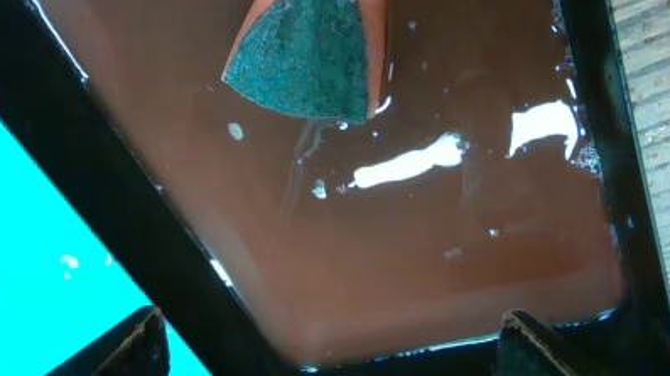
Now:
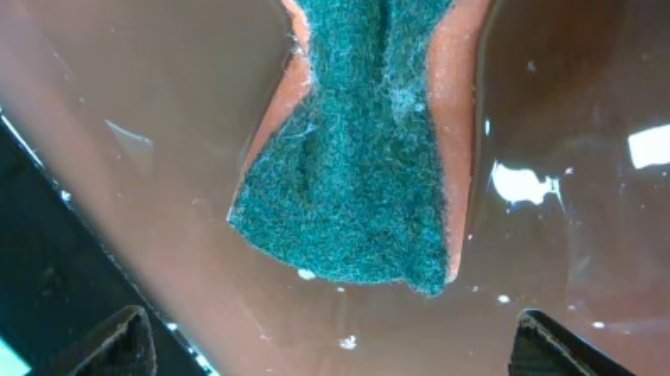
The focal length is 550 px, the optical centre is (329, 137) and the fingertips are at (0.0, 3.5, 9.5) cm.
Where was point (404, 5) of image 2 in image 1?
out of view
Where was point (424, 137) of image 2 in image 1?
[355, 19]
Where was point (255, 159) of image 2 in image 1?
[246, 33]
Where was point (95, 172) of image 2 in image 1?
[110, 61]
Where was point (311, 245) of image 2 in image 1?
[282, 89]
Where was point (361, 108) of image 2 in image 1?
out of view
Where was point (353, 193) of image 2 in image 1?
[312, 50]
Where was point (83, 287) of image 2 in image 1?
[97, 149]
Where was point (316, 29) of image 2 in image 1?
out of view
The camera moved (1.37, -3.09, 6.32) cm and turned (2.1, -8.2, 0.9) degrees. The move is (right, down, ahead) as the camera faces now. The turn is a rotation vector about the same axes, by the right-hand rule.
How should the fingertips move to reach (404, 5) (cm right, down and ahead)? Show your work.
Same point in image 1: out of view, so can't triangulate
Depth by eye: about 8.6 cm
Right of the camera = (x - centre x) * depth / focal length = (404 - 329) * 8.6 / 550 = 1.2 cm
Down from the camera = (y - centre y) * depth / focal length = (5 - 137) * 8.6 / 550 = -2.1 cm
From the fingertips = (right, down, depth) - fingertips = (1.2, -2.1, 8.6) - (0.0, 3.5, 9.5) = (1.2, -5.6, -0.9) cm
Would the fingertips close on that exact spot? no
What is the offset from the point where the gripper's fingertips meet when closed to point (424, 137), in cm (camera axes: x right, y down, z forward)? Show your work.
Same point in image 1: (355, 19)
Lens distortion: small
Corrected for the turn = (355, 19) rotated by (-2.1, 8.2, -0.9) degrees = (433, 37)
Disparity in y = 37 - 137 = -100 px
Pixels from centre = 37 - 137 = -100 px
Depth = (focal length * move down - pixels from centre * move ahead) / disparity = (550 * (-3.09) - (-100) * 6.32) / (-100) = (-1699.5 - (-632)) / (-100) = -1067.5 / (-100) = 10.7 cm
Right of the camera = (x - centre x) * depth / focal length = (424 - 329) * 10.7 / 550 = 1.8 cm
Down from the camera = (y - centre y) * depth / focal length = (137 - 137) * 10.7 / 550 = 0.0 cm
From the fingertips = (right, down, depth) - fingertips = (1.8, 0.0, 10.7) - (0.0, 3.5, 9.5) = (1.8, -3.5, 1.2) cm
Would the fingertips close on that exact spot? no
